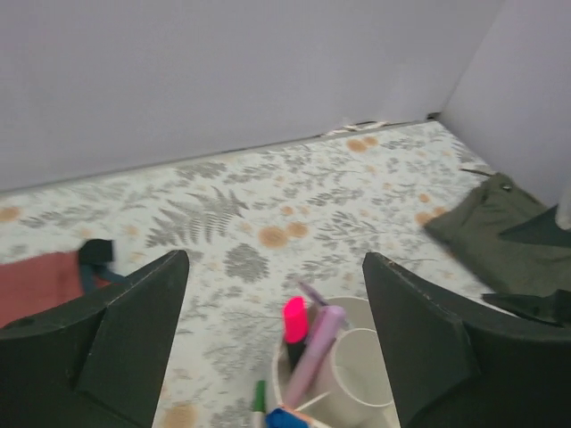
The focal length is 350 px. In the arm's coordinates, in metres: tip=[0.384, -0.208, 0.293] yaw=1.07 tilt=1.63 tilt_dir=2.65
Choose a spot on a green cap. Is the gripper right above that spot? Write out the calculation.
Green cap: pixel (259, 406)
Going straight down, the gripper lands at: (236, 419)
Gap right in the picture ≈ 0.021 m
Gap up in the picture ≈ 0.010 m
Picture right, in the arm's axes = (cos(yaw), sin(yaw)) = (cos(1.07), sin(1.07)) = (0.480, 0.877)
Picture up, in the arm's axes = (-sin(yaw), cos(yaw)) = (-0.877, 0.480)
Move = gap right · picture right + gap up · picture up = 0.021 · (0.480, 0.877) + 0.010 · (-0.877, 0.480) = (0.001, 0.023) m
Goal = tip + move = (0.384, -0.208) + (0.001, 0.023) = (0.385, -0.185) m
Distance to move = √(0.001² + 0.023²) = 0.023 m
Lined up (within 0.02 m)? 0.023 ≥ 0.02, so no
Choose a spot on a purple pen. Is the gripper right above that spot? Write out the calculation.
Purple pen: pixel (330, 320)
Going straight down, the gripper lands at: (236, 419)
Gap right in the picture ≈ 0.068 m
Gap up in the picture ≈ 0.051 m
Picture right, in the arm's axes = (cos(yaw), sin(yaw)) = (cos(1.07), sin(1.07)) = (0.480, 0.877)
Picture up, in the arm's axes = (-sin(yaw), cos(yaw)) = (-0.877, 0.480)
Move = gap right · picture right + gap up · picture up = 0.068 · (0.480, 0.877) + 0.051 · (-0.877, 0.480) = (-0.012, 0.084) m
Goal = tip + move = (0.384, -0.208) + (-0.012, 0.084) = (0.372, -0.124) m
Distance to move = √((-0.012)² + 0.084²) = 0.085 m
Lined up (within 0.02 m)? 0.085 ≥ 0.02, so no
